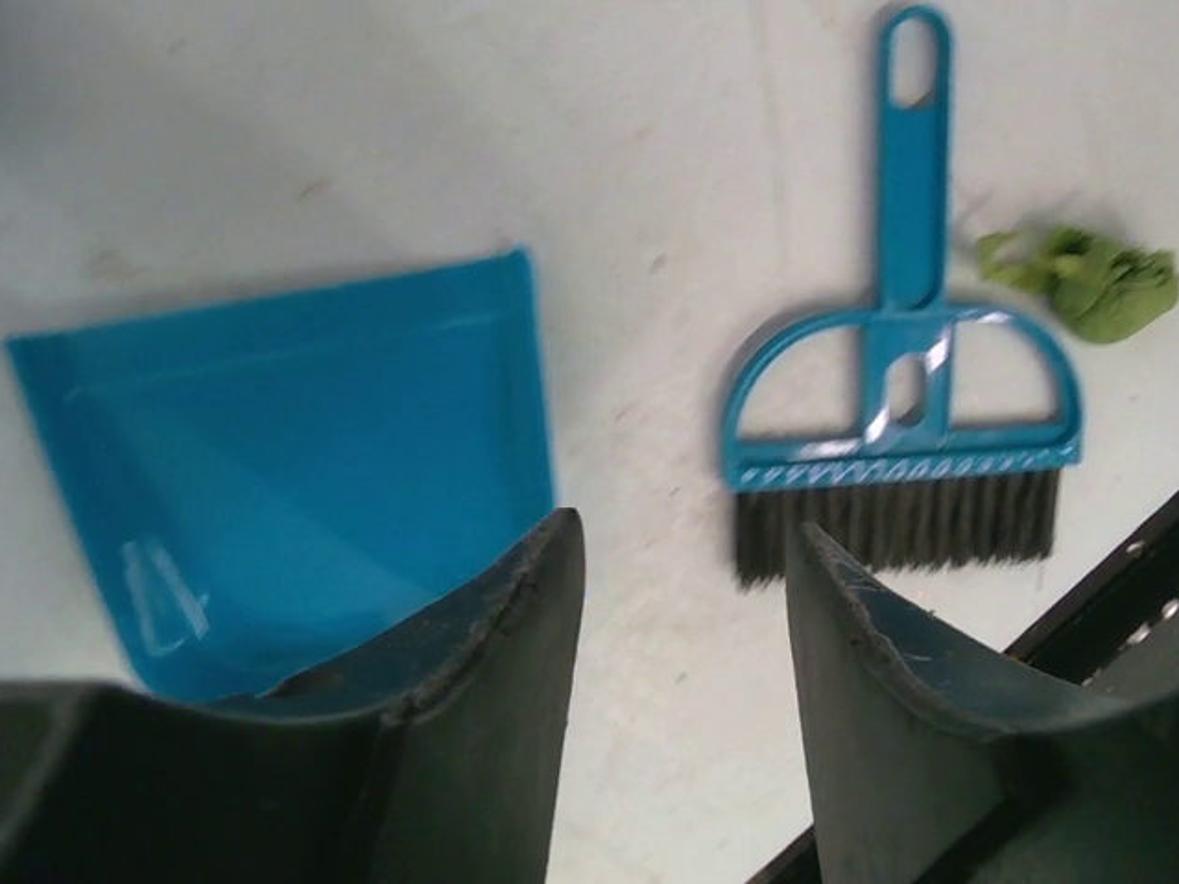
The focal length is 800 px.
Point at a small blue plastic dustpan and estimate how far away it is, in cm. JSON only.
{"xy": [294, 440], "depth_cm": 21.5}
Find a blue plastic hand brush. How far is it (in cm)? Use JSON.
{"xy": [928, 491], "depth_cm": 23.6}
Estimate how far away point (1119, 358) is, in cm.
23.6
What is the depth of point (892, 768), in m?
0.067
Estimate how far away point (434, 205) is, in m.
0.204
